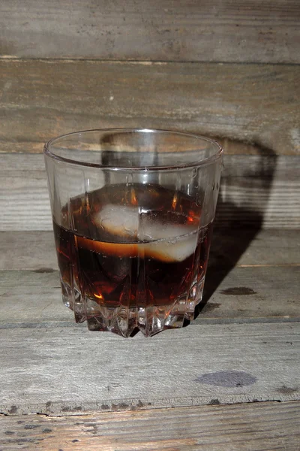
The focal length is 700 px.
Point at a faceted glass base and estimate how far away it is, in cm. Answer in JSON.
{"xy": [133, 315], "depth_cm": 34.1}
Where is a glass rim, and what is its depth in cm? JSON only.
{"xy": [136, 168], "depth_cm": 30.6}
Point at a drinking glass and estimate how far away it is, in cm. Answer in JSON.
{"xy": [133, 225], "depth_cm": 32.6}
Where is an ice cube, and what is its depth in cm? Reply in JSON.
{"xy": [172, 248], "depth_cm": 32.9}
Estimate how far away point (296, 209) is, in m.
0.494
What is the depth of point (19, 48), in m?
0.430
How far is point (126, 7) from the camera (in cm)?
42.4
